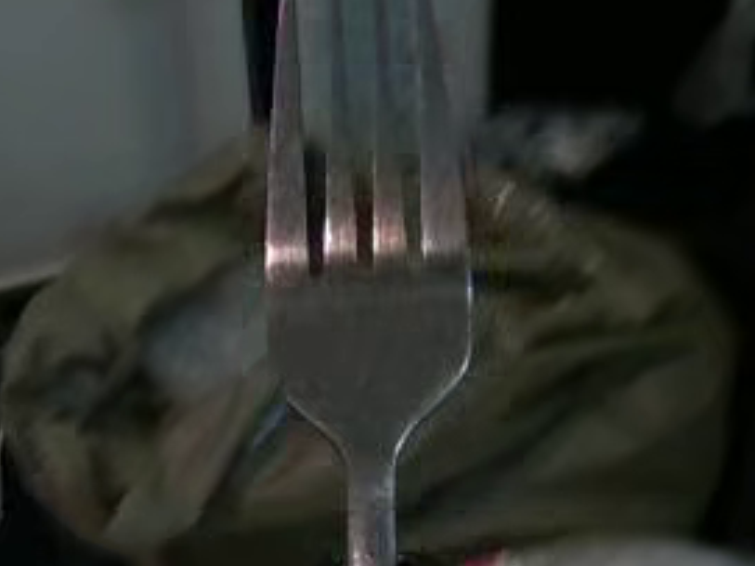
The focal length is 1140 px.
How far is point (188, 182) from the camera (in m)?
1.067
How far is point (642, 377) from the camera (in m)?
0.917
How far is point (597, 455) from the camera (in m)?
0.908
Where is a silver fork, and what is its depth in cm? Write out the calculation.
Pixel: (369, 299)
Edges: (268, 303), (469, 303)
Span in pixels = 469 - 268 = 201 px
Actual span ≈ 2.2 cm
Depth = focal length · actual span / span in pixels = 1140 · 2.2 / 201 = 12.5 cm
